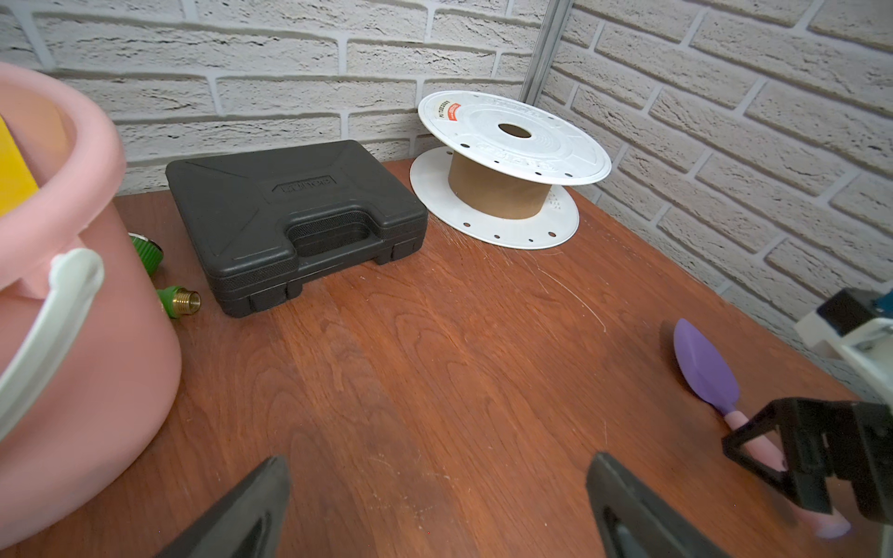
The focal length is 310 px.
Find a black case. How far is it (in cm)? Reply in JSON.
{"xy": [289, 214], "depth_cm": 31.5}
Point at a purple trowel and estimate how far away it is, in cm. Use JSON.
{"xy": [708, 375], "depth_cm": 36.2}
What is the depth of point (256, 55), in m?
0.397
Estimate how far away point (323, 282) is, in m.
0.339
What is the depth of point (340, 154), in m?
0.406
